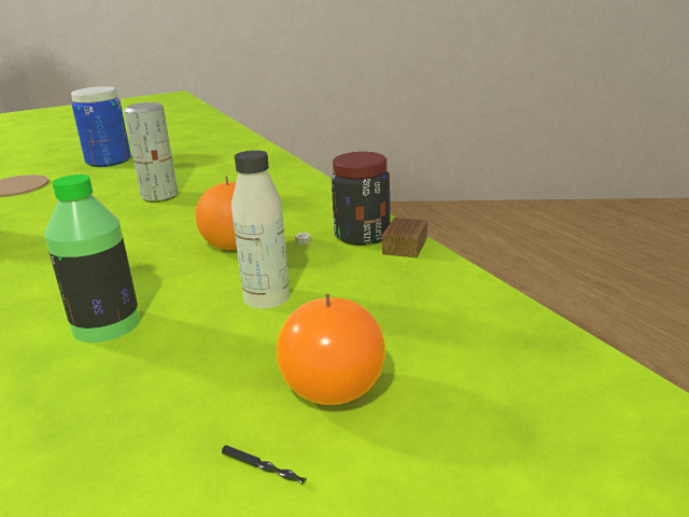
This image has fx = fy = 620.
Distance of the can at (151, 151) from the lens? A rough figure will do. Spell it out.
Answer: Eighty-six centimetres
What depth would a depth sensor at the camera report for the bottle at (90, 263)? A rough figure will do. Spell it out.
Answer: Fifty-three centimetres
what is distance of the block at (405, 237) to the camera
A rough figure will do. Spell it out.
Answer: Sixty-eight centimetres
